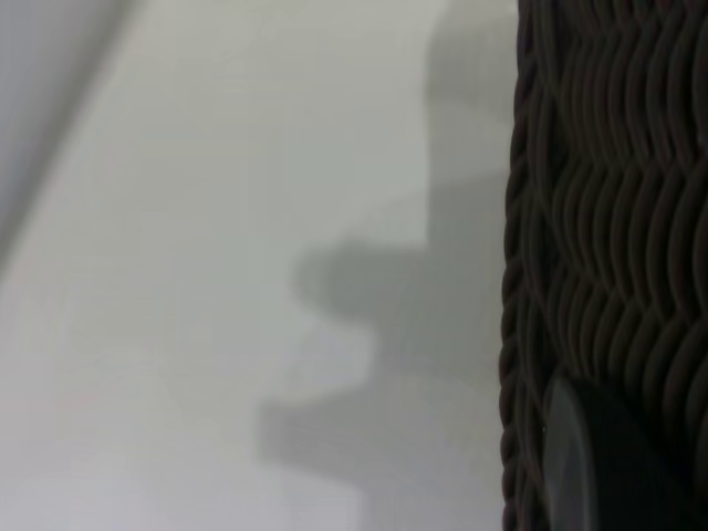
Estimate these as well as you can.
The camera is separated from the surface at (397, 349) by 0.304 m.
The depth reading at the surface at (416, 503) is 0.299 m.
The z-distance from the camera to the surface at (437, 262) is 0.304 m.
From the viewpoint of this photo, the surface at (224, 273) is 0.315 m away.
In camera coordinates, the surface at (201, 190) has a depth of 0.318 m.
